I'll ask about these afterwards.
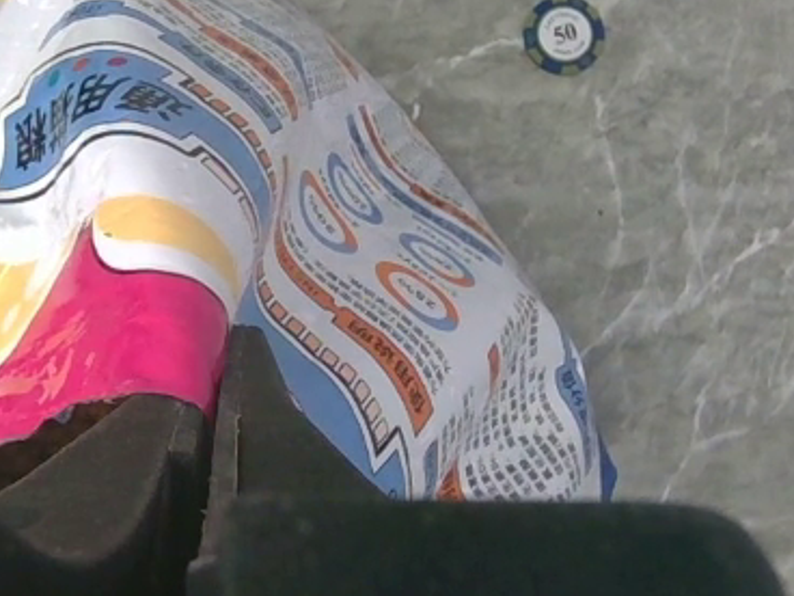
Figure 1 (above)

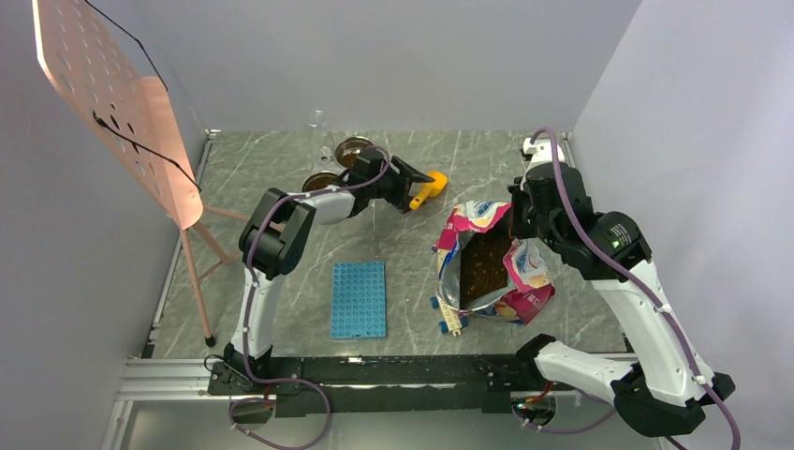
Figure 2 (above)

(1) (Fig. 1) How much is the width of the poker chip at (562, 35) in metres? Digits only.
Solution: 0.040
